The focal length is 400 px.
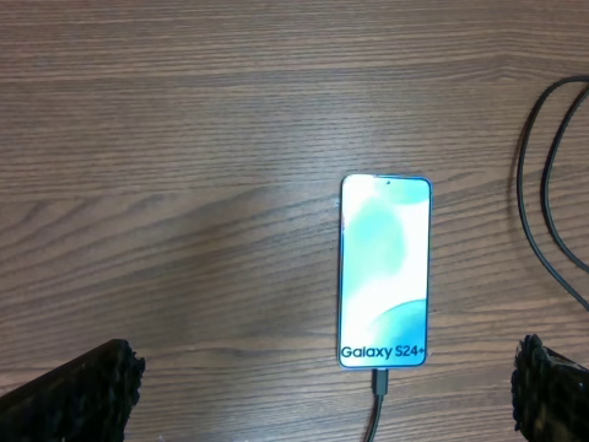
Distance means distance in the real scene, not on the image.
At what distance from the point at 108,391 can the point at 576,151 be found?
15.85 inches

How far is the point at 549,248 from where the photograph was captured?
34.0cm

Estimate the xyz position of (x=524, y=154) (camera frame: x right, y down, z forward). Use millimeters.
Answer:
(201, -59, 331)

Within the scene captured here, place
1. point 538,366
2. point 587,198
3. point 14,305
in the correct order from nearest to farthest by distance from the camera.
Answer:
point 538,366, point 14,305, point 587,198

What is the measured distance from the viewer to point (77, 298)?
1.043 feet

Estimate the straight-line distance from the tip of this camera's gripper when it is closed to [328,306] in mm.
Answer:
237

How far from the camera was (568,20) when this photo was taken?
1.116ft

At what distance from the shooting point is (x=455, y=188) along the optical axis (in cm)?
33.4

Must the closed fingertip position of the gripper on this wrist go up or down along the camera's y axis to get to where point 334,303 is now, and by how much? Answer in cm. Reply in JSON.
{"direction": "down", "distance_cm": 3.5}

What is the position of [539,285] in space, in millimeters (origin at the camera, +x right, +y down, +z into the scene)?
(221, 58, 339)

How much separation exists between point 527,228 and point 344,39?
22.2cm

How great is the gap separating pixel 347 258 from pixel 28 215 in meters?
0.24

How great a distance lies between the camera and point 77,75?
31.7 centimetres

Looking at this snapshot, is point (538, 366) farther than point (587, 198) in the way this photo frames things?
No

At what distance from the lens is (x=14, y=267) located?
315 millimetres

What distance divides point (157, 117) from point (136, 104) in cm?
1.8

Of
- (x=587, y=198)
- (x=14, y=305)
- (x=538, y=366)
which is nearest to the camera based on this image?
(x=538, y=366)

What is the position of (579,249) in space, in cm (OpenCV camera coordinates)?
(26.2, 2.7, 34.2)

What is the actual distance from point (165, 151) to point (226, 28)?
0.11 metres

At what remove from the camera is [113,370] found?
0.09m

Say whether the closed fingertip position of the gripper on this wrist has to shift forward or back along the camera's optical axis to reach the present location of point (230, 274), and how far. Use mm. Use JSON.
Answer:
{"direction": "forward", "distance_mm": 229}

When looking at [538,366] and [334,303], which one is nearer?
[538,366]

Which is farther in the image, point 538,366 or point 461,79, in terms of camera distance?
point 461,79

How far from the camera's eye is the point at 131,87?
32.0 cm

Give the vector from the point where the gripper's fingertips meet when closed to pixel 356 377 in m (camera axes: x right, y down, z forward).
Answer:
(0.044, 0.097, 0.235)

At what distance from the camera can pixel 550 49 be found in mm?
339

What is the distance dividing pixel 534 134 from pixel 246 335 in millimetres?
306
